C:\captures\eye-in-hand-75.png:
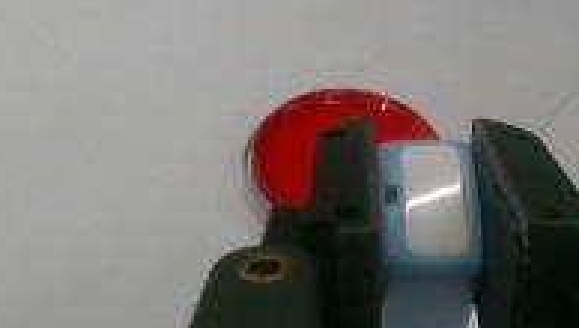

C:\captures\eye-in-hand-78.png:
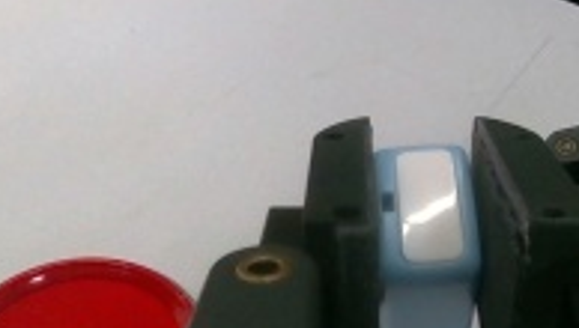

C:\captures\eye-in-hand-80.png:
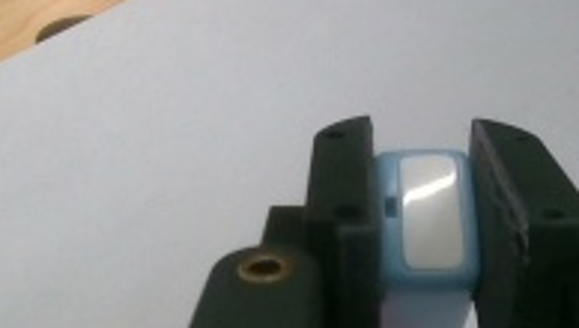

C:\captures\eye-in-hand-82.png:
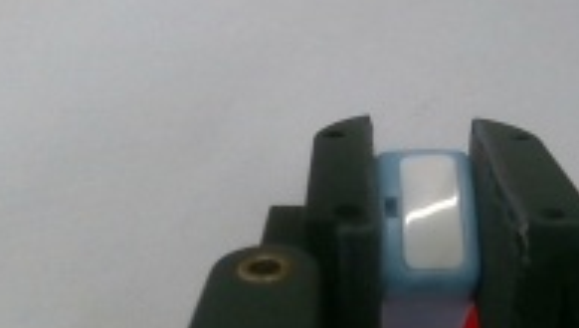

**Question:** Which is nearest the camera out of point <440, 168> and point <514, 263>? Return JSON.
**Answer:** {"estimate": "point <514, 263>"}

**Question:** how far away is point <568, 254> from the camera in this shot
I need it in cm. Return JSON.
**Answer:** {"estimate_cm": 8.0}

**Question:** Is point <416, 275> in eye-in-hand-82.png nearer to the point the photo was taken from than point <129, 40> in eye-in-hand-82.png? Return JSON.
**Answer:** {"estimate": true}

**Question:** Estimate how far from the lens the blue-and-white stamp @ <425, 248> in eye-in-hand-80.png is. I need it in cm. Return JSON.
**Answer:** {"estimate_cm": 9.8}

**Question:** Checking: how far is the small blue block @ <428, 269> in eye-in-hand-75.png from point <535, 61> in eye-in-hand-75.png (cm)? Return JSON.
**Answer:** {"estimate_cm": 25.5}

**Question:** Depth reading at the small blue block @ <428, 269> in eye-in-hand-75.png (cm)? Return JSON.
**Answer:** {"estimate_cm": 9.7}

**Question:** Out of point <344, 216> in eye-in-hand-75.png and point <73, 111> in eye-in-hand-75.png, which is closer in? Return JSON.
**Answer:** {"estimate": "point <344, 216> in eye-in-hand-75.png"}

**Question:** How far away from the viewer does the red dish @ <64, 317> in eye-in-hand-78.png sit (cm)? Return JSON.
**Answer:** {"estimate_cm": 20.9}

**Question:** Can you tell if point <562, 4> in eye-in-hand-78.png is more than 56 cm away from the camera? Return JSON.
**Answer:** {"estimate": false}

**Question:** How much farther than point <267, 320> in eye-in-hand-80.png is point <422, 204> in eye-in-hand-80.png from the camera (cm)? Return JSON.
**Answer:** {"estimate_cm": 3.3}

